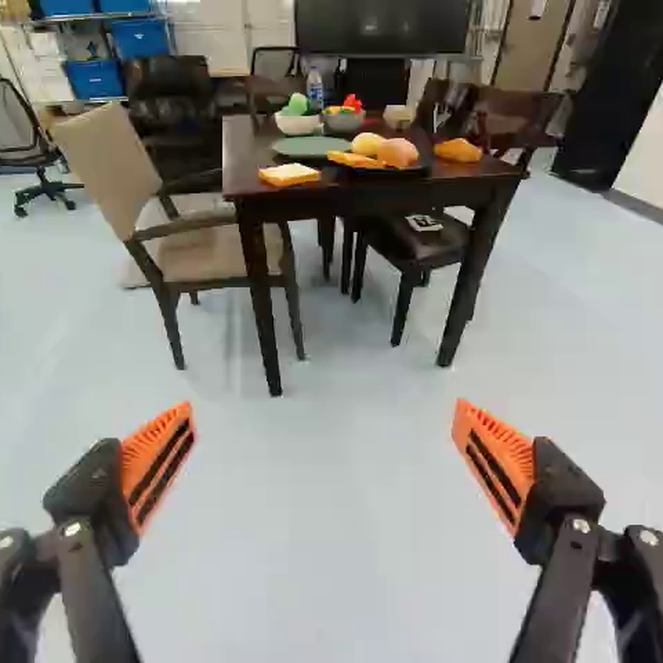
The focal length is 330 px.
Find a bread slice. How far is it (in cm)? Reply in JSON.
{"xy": [287, 176], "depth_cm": 76.9}
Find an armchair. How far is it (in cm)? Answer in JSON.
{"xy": [207, 258], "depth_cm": 113.4}
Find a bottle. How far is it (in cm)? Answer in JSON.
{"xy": [316, 93], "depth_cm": 126.2}
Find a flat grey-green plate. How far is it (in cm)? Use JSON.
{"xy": [307, 148], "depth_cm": 100.2}
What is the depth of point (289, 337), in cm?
145.8
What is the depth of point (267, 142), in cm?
111.5
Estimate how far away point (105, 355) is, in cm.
136.2
